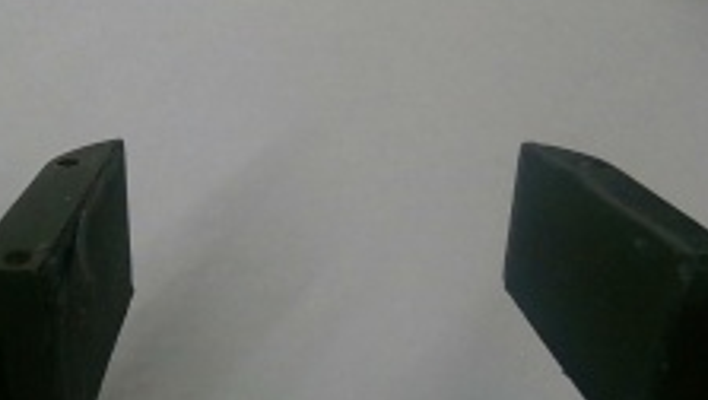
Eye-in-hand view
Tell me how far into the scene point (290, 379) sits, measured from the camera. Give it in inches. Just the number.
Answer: 5.5
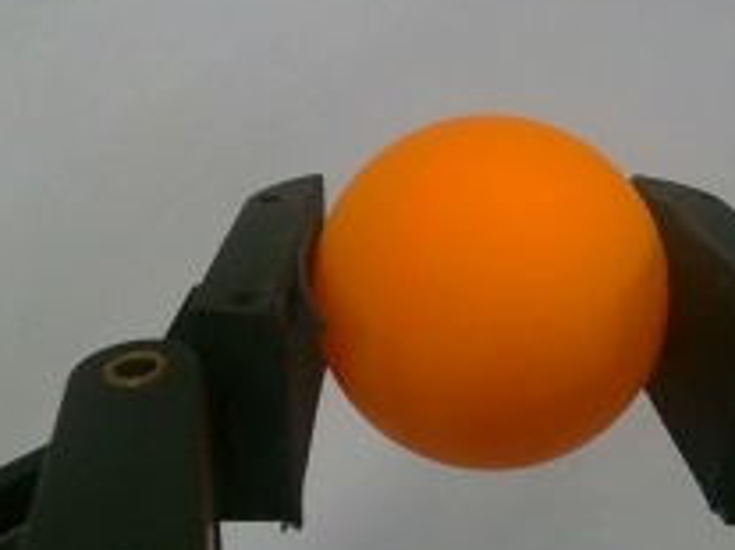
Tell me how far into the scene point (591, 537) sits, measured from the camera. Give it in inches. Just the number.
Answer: 8.5
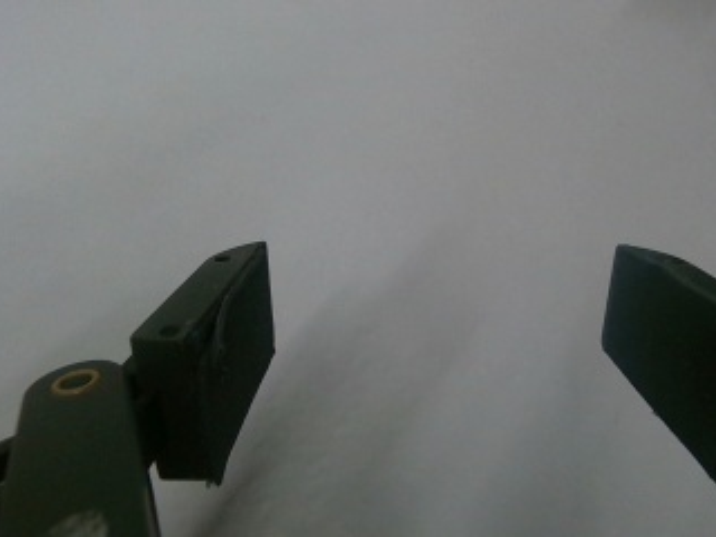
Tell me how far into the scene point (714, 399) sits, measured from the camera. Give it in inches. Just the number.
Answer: 2.7
